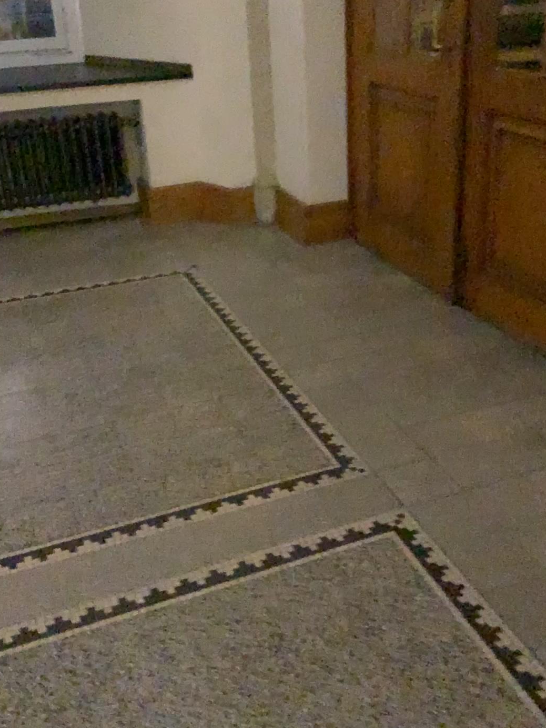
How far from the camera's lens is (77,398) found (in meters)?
3.19

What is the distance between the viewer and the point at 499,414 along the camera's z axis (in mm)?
2907

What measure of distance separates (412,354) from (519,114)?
1.02 meters

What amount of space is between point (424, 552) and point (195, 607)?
62 centimetres

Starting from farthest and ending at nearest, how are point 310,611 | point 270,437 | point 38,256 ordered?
point 38,256 > point 270,437 > point 310,611

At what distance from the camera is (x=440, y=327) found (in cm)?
361

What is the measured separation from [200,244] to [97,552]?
2.73m

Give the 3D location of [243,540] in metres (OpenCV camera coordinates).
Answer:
(-0.08, 0.49, 2.39)

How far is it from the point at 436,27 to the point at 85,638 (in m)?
2.82

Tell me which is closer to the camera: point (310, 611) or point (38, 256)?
point (310, 611)

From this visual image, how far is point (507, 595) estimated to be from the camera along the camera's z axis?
211 centimetres

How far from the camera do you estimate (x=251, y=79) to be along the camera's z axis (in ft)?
15.8

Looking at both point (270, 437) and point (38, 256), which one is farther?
point (38, 256)

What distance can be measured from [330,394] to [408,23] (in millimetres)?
2140

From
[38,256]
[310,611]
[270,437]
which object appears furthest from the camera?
[38,256]

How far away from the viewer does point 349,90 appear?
441 centimetres

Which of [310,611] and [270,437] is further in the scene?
[270,437]

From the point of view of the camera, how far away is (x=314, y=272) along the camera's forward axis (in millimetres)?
4338

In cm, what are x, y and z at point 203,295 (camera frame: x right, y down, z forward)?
(-33, -33, 407)

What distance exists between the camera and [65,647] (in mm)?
2059

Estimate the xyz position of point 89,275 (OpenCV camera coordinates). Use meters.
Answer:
(-0.97, -0.47, 4.46)

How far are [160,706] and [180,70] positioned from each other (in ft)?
12.8

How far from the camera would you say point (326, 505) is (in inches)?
98.8
